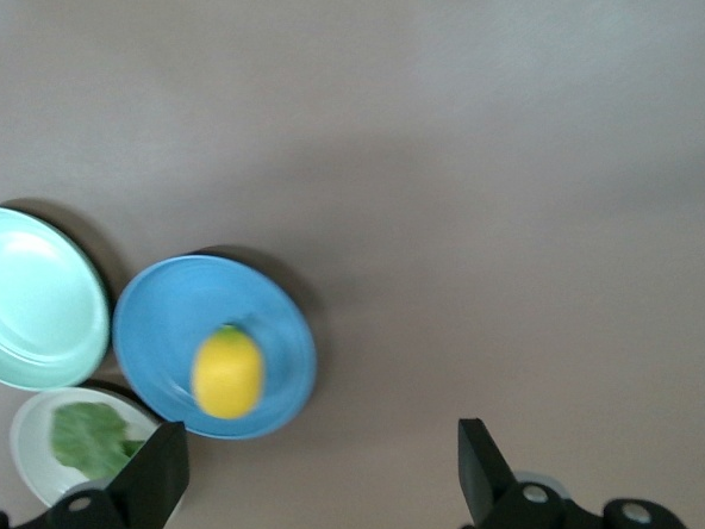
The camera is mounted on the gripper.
Locate a lemon with one point. <229, 373>
Can you see a blue plate? Yes
Work out how far the can near <412, 101> is from the camera's viewpoint. I need it in cm. Not found
